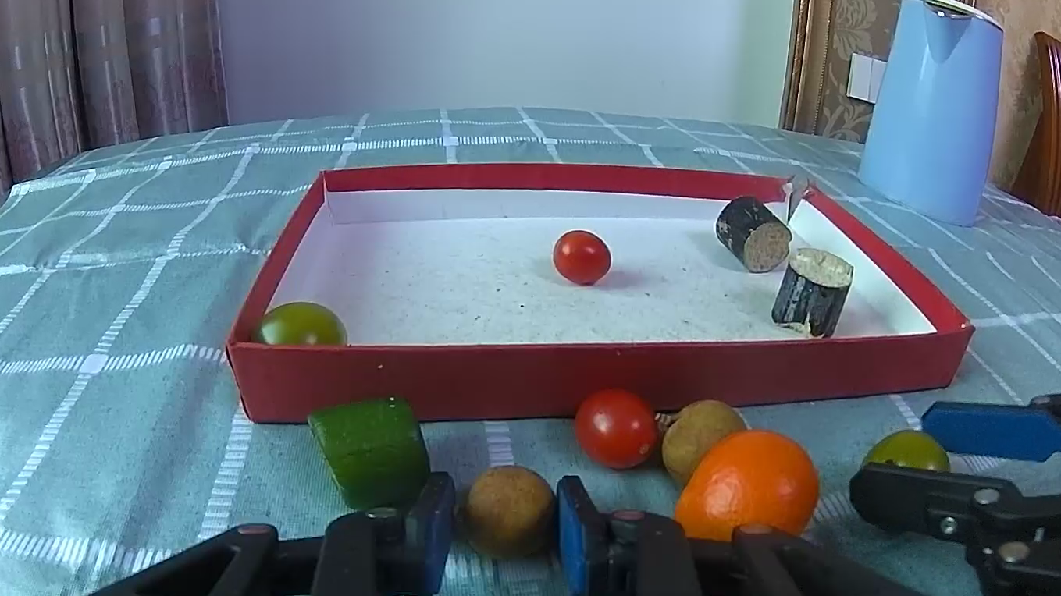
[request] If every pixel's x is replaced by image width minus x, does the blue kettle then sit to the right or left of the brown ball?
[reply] Left
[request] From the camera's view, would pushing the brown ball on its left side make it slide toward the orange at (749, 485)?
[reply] Yes
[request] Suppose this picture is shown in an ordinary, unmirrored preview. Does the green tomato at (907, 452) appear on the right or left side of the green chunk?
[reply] Right
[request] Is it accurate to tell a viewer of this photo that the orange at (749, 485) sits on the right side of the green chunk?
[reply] Yes
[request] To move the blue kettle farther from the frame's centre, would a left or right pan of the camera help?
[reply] Left
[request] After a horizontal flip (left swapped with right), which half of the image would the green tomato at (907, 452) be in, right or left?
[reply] Left
